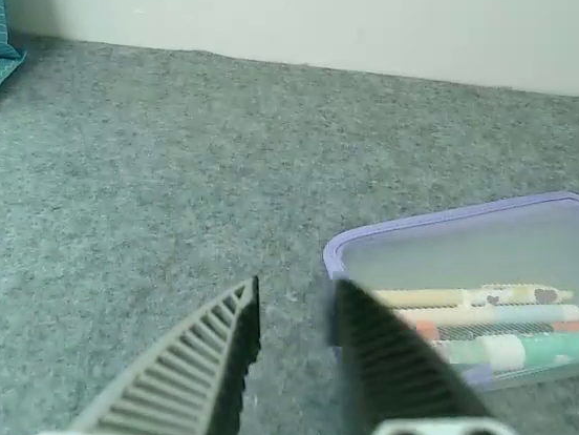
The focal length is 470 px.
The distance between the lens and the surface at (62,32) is 0.48 m.
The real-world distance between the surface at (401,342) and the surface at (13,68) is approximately 0.44 m.
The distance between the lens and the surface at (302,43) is 0.48 m.
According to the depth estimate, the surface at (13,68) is 0.42 m from the camera.
